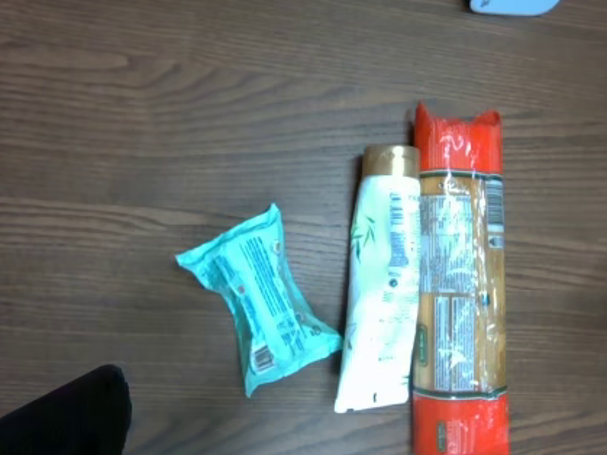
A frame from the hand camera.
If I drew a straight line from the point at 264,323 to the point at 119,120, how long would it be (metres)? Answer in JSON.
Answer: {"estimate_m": 0.199}
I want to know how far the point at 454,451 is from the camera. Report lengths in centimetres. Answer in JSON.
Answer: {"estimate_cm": 35.3}
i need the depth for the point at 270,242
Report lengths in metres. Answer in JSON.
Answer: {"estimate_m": 0.365}
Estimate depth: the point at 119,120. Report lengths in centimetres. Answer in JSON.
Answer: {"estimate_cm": 39.6}
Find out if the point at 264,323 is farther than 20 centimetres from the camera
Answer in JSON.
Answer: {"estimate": true}
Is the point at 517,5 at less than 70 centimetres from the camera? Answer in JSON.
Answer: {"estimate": true}
